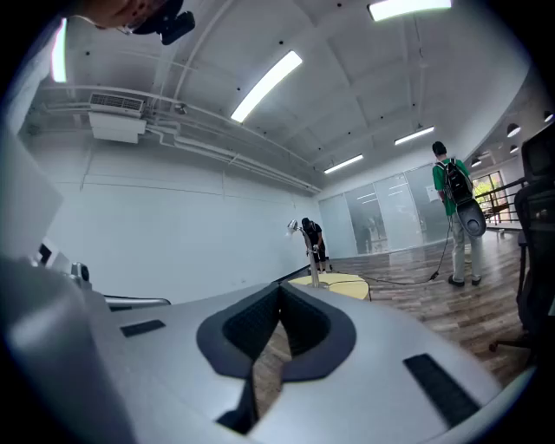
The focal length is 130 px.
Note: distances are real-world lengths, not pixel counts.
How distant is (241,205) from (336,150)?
359.1 cm

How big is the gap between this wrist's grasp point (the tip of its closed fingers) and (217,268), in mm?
2684

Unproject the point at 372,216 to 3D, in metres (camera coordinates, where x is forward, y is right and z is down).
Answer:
(4.045, 3.350, -0.084)

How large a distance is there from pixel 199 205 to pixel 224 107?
2.202 meters

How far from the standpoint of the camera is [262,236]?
10.933 feet

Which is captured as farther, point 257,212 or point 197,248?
point 257,212

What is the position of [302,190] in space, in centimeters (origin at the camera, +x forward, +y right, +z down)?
(544.8, 103.4, -121.4)

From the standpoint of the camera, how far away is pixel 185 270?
6.280 feet

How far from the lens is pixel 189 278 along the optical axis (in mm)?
1921

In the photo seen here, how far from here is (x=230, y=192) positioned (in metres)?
2.987

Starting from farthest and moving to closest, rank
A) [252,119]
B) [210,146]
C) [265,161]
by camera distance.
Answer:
[265,161], [252,119], [210,146]

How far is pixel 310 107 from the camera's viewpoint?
2625mm

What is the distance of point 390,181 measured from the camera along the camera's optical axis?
141.16 inches

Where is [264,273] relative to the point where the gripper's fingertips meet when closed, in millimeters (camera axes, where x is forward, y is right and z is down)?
(2950, -336, 1298)

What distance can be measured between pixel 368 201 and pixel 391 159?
173.9 cm

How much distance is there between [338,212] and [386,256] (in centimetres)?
237.4

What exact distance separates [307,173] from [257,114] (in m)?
3.125

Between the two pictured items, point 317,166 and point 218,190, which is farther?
point 317,166

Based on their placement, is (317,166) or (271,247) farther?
(317,166)

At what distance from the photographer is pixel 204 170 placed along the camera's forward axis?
262.4 centimetres

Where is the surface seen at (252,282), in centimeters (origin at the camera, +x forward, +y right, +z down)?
(278.1, -57.6, 145.3)

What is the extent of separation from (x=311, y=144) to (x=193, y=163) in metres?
3.625

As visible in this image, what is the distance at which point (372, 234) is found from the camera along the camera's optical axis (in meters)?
4.014

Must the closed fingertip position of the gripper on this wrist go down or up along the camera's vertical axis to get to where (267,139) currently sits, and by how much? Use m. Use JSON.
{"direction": "up", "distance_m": 1.731}

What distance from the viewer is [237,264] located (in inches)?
104.43

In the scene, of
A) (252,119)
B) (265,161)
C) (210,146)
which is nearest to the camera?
(210,146)

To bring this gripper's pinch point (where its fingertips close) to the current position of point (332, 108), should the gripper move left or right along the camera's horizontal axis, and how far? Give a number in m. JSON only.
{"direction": "right", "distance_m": 1.299}
